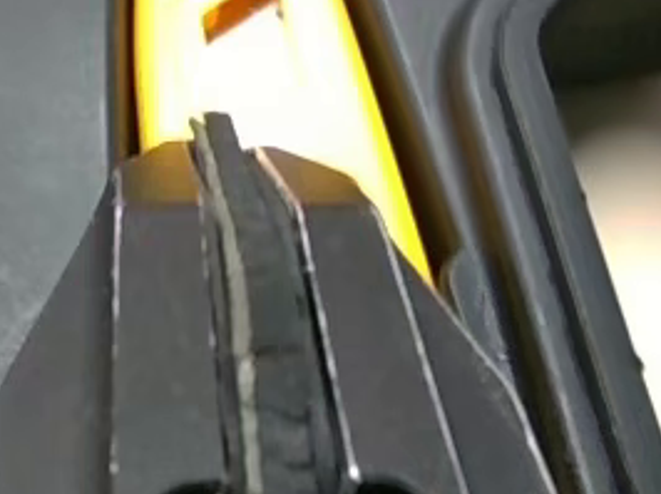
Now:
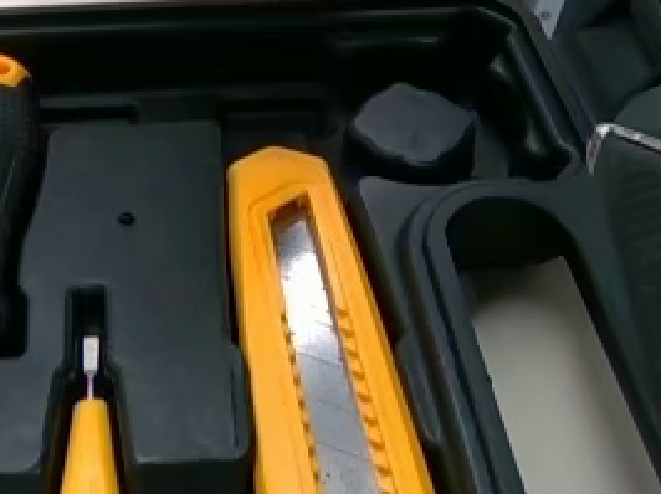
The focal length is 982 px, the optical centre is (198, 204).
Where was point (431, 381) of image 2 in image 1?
[514, 360]
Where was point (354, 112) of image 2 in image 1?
out of view
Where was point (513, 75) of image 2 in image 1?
out of view
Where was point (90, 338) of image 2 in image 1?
out of view
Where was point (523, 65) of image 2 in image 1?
out of view
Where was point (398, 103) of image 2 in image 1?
out of view
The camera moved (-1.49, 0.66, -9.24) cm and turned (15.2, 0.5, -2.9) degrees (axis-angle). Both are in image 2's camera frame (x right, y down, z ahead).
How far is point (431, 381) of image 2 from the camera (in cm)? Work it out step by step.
Match in image 1: (514, 360)
Lens distortion: small
Without the rotation = (514, 360) rotated by (-15.2, -0.5, 2.9) degrees = (515, 663)
Parallax in y = 663 - 381 = 282 px
Pixels from centre = 663 - 204 = 459 px
Depth = (focal length × move down - pixels from centre × move ahead) / parallax = (982 × 0.66 - 459 × (-9.24)) / 282 = (648.12 - (-4241.16)) / 282 = 4889.28 / 282 = 17.3 cm
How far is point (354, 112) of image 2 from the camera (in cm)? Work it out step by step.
Match in image 1: out of view, so can't triangulate
Depth by eye ≈ 24.1 cm
